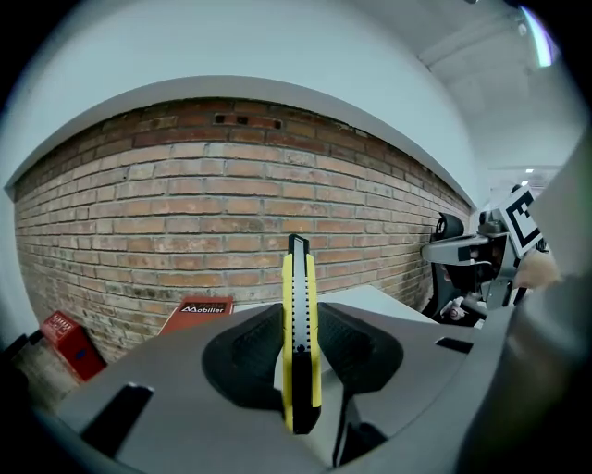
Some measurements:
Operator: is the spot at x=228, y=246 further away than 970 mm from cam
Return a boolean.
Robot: False
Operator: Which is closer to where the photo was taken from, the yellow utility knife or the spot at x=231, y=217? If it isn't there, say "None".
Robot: The yellow utility knife.
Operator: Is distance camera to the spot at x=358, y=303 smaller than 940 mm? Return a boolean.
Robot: True
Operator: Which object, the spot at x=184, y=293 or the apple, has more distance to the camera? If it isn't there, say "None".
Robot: None
